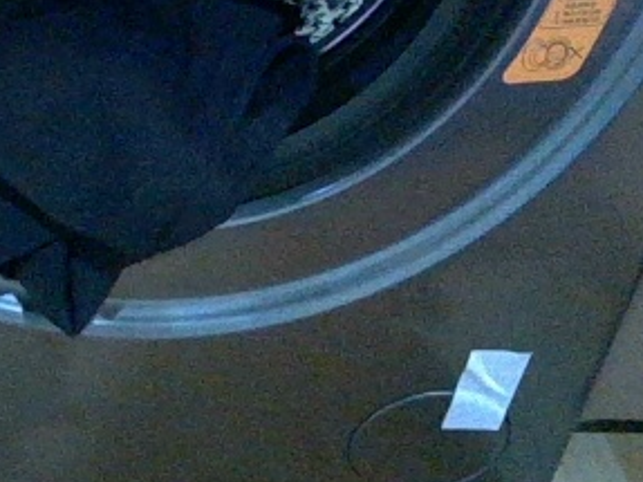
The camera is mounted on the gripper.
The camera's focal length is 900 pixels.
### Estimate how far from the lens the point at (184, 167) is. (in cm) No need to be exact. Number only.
47

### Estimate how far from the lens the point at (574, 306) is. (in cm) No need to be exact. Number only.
55

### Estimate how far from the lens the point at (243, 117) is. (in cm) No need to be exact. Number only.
49

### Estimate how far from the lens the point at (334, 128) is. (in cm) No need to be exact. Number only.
52

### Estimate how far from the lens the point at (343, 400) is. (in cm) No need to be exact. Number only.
60

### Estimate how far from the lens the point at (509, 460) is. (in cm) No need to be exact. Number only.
66

